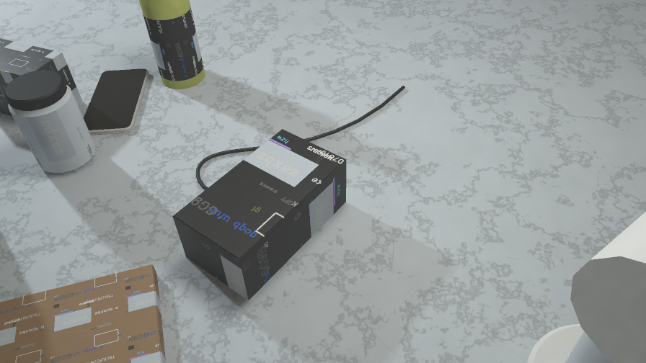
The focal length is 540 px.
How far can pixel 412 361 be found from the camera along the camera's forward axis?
0.486 m

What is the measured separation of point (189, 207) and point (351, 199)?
0.634 feet

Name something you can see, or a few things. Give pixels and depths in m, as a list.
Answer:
- jar (50, 121): 0.622 m
- phone (116, 101): 0.774 m
- box (262, 212): 0.530 m

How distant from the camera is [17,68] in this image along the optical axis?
2.321ft

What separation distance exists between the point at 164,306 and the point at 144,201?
156 millimetres

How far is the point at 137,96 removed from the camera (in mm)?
782

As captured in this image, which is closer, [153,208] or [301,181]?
[301,181]

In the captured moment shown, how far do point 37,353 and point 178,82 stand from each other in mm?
440

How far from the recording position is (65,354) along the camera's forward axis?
18.95 inches

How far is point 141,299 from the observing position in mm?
521

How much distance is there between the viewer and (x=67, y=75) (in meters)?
0.753

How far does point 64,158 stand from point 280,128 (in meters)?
0.274

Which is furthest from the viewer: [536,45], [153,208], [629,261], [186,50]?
[536,45]

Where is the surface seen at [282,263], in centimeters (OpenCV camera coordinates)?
(-4.3, 8.7, 56.3)

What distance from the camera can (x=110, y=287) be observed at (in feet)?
1.745

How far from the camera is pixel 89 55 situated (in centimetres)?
88.4

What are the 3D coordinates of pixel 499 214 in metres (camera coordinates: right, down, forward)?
(0.200, 0.038, 0.609)

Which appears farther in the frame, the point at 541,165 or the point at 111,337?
the point at 541,165
